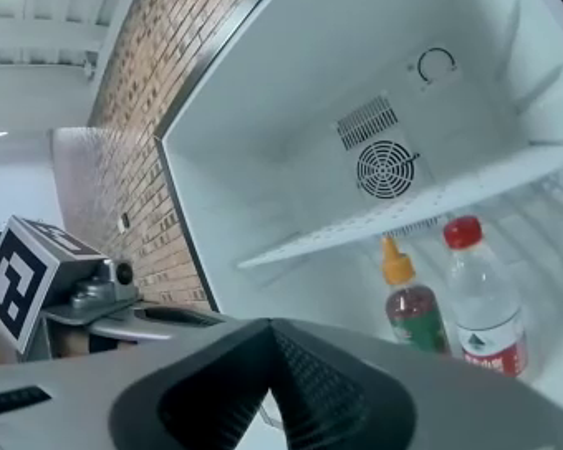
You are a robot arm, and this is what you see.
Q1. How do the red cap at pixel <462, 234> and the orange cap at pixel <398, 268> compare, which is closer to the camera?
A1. The red cap.

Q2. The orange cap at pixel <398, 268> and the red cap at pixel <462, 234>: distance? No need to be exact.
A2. Approx. 0.08 metres.

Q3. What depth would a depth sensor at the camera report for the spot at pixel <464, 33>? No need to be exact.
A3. Approx. 0.20 metres.

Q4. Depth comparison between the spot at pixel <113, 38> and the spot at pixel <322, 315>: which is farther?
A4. The spot at pixel <113, 38>.

